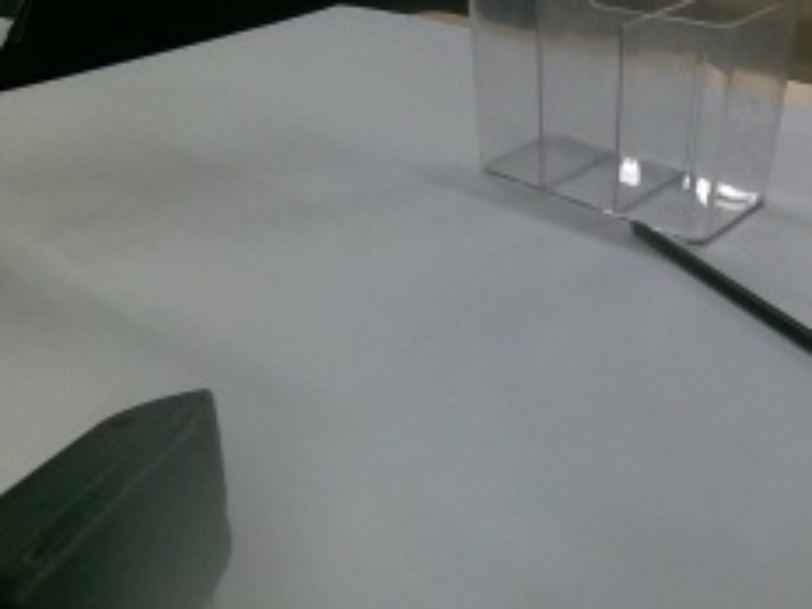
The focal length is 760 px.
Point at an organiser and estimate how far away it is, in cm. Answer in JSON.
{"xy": [631, 40], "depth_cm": 27.7}
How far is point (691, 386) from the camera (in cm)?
23.8
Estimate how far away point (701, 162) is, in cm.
28.5
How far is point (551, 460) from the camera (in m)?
0.216
